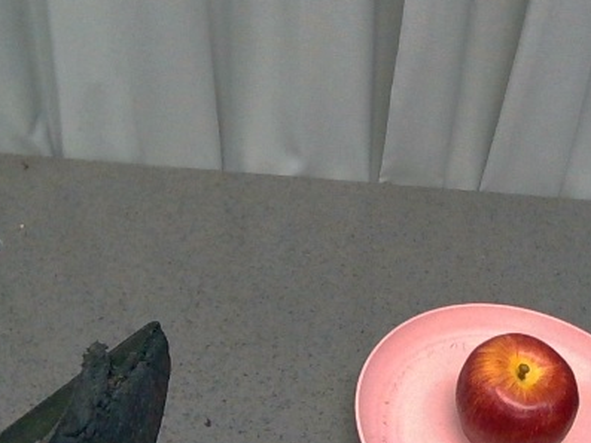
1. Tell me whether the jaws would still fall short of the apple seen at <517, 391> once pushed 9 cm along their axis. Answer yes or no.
yes
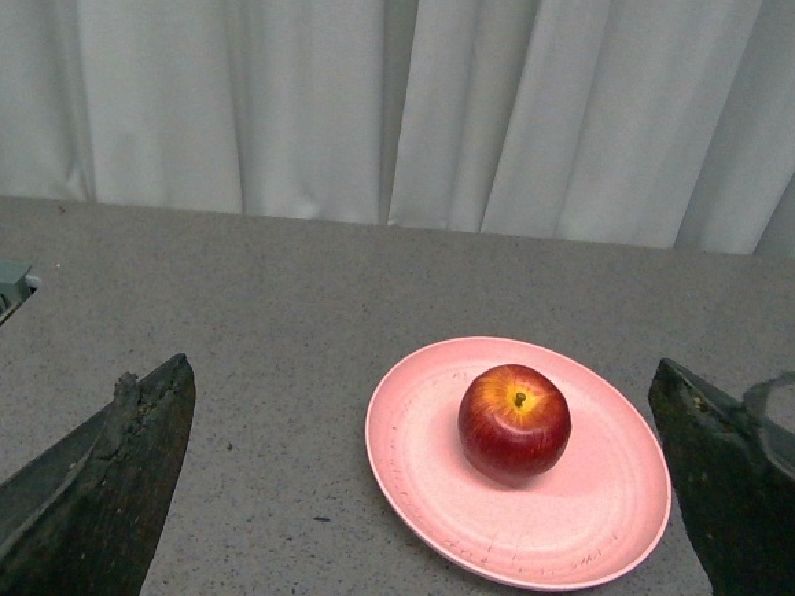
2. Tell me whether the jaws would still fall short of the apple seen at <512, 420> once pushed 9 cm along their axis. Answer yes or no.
yes
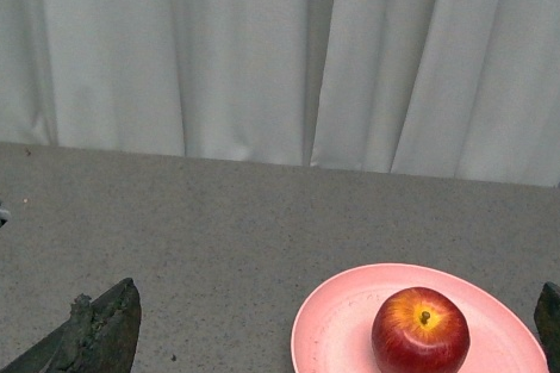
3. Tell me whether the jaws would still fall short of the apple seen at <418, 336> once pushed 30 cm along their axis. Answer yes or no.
no
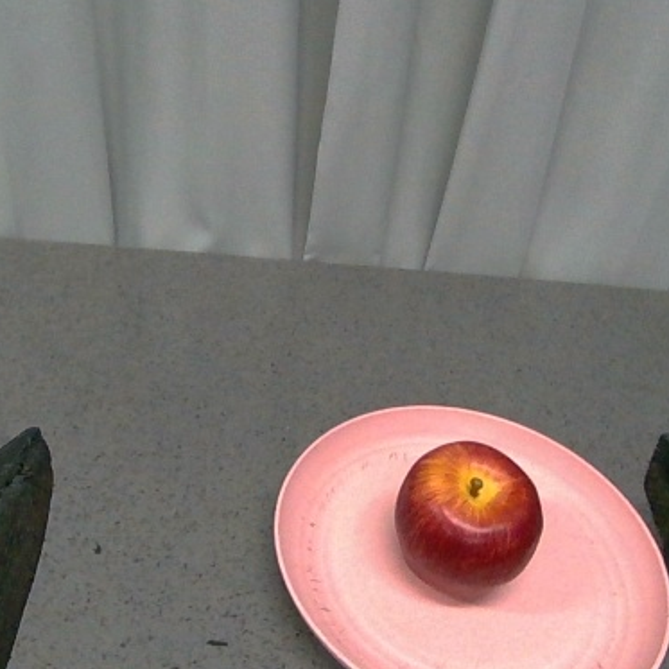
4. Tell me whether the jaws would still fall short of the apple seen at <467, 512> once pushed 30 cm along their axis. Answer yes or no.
no
